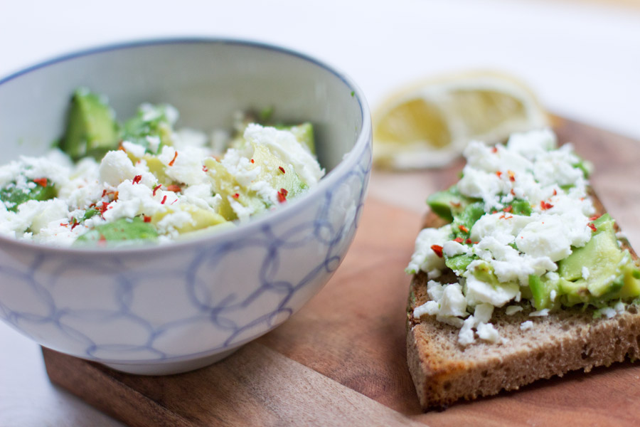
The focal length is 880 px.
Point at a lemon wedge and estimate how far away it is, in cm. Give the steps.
Pixel: (450, 118)
Endpoints: (373, 138), (534, 95)
Size in the image = sqrt((534 - 373)^2 + (138 - 95)^2) = 167 px
Actual size: about 7.4 cm
Distance = focal length * actual size / size in the image = 880 * 7.4 / 167 = 39.0 cm
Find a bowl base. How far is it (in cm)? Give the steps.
Pixel: (171, 365)
Endpoints: (102, 364), (239, 348)
Size in the image = sqrt((239 - 102)^2 + (364 - 348)^2) = 138 px
Actual size: about 4.1 cm
Distance = focal length * actual size / size in the image = 880 * 4.1 / 138 = 26.1 cm
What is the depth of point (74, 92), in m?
0.33
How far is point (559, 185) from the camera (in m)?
0.30
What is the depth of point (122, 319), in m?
0.23
